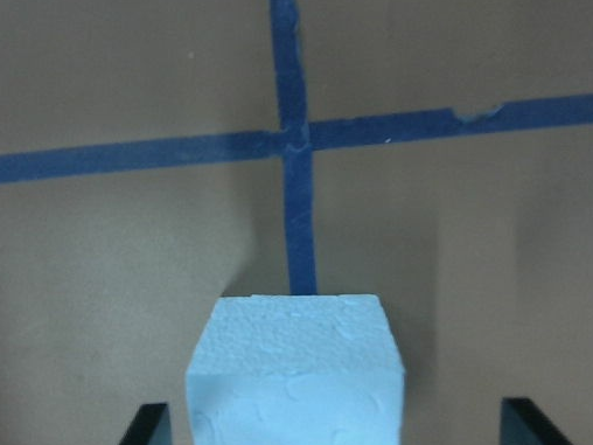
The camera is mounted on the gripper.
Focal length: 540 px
Question: Give the depth of the point at (462, 108) relative to the camera.
Answer: approx. 0.184 meters

Question: For the log: distance between the point at (69, 72) and the point at (462, 108)?
Answer: approx. 0.134 meters

Question: does the camera sit more than 0.1 meters from the point at (22, 226)
True or false?
Answer: true

Question: How far is the point at (548, 220) located from the point at (22, 226)?
Answer: approx. 0.188 meters

Question: So how far away from us is the point at (480, 428) in this picture?
Answer: approx. 0.214 meters

Question: What's the length of the vector from the point at (49, 370) to the point at (563, 315)?
Answer: approx. 0.196 meters

Question: Find the distance between the point at (69, 72) and the camera.
Answer: approx. 0.182 meters

